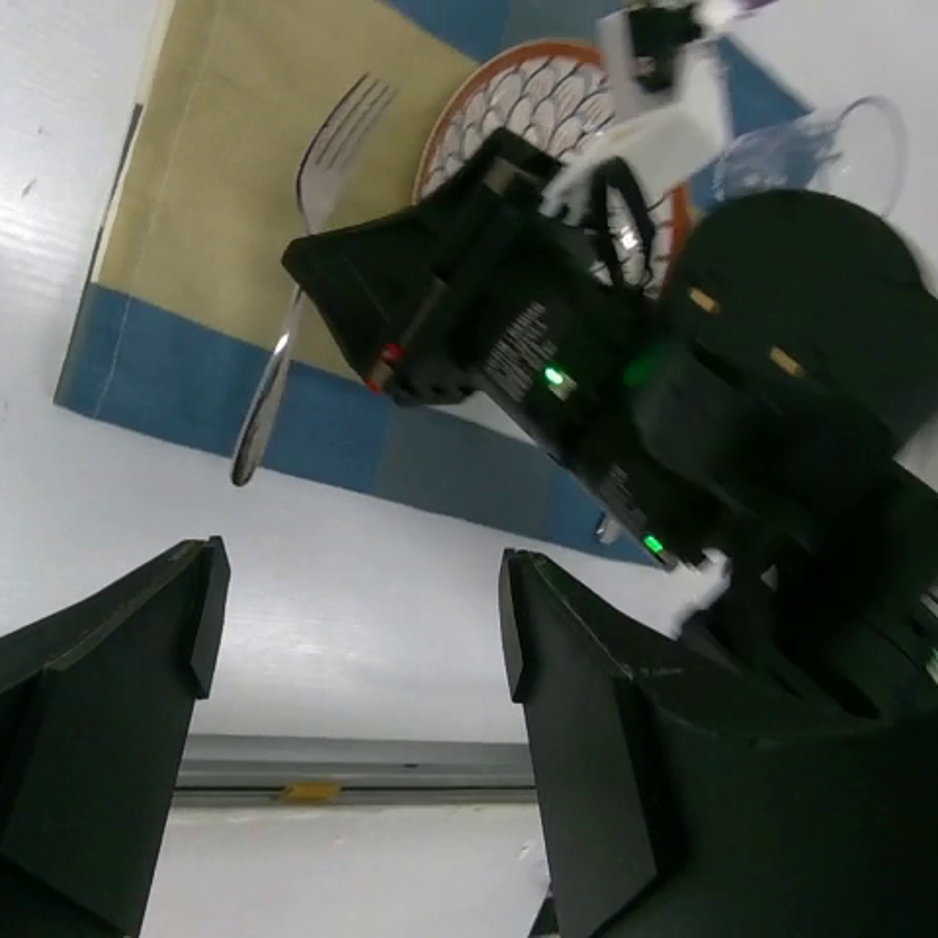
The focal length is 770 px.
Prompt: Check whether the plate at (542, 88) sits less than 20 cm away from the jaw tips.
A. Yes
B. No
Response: B

